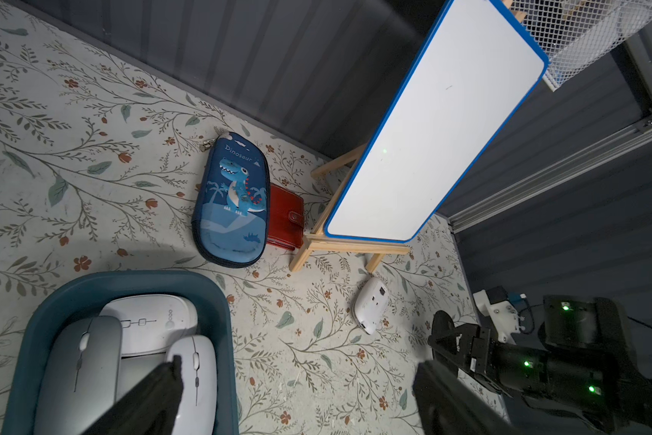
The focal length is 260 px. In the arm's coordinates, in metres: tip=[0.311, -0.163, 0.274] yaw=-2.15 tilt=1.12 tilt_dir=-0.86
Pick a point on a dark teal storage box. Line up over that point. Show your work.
Dark teal storage box: at (224, 314)
Where the gripper would land: (179, 394)
Offset right in the picture: about 0.021 m
Offset up in the picture: about 0.070 m
Picture right, in the arm's axes = (cos(yaw), sin(yaw)) = (cos(-2.15), sin(-2.15)) = (-0.547, -0.837)
Picture up, in the arm's axes = (-sin(yaw), cos(yaw)) = (0.837, -0.547)
Move = offset right * picture right + offset up * picture up = 0.021 * (-0.547, -0.837) + 0.070 * (0.837, -0.547) = (0.047, -0.056) m
Goal = tip + move = (0.311, -0.163) + (0.047, -0.056) = (0.358, -0.219) m
Length of the move = sqrt(0.047^2 + (-0.056)^2) = 0.073 m
Lined up before the move (within 0.02 m)? 0.073 >= 0.02, so no
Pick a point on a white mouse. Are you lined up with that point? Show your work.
White mouse: at (371, 304)
Where the gripper would land: (179, 394)
Offset right in the picture: about 0.285 m
Offset up in the picture: about 0.130 m
Picture right, in the arm's axes = (cos(yaw), sin(yaw)) = (cos(-2.15), sin(-2.15)) = (-0.547, -0.837)
Picture up, in the arm's axes = (-sin(yaw), cos(yaw)) = (0.837, -0.547)
Move = offset right * picture right + offset up * picture up = 0.285 * (-0.547, -0.837) + 0.130 * (0.837, -0.547) = (-0.047, -0.310) m
Goal = tip + move = (0.311, -0.163) + (-0.047, -0.310) = (0.264, -0.473) m
Length of the move = sqrt((-0.047)^2 + (-0.310)^2) = 0.314 m
Lined up (within 0.02 m)? 0.314 >= 0.02, so no
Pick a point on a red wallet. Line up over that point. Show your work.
Red wallet: at (286, 217)
Where the gripper would land: (179, 394)
Offset right in the picture: about 0.115 m
Offset up in the picture: about 0.246 m
Picture right, in the arm's axes = (cos(yaw), sin(yaw)) = (cos(-2.15), sin(-2.15)) = (-0.547, -0.837)
Picture up, in the arm's axes = (-sin(yaw), cos(yaw)) = (0.837, -0.547)
Move = offset right * picture right + offset up * picture up = 0.115 * (-0.547, -0.837) + 0.246 * (0.837, -0.547) = (0.143, -0.231) m
Goal = tip + move = (0.311, -0.163) + (0.143, -0.231) = (0.454, -0.394) m
Length of the move = sqrt(0.143^2 + (-0.231)^2) = 0.272 m
Lined up before the move (within 0.02 m)? 0.272 >= 0.02, so no
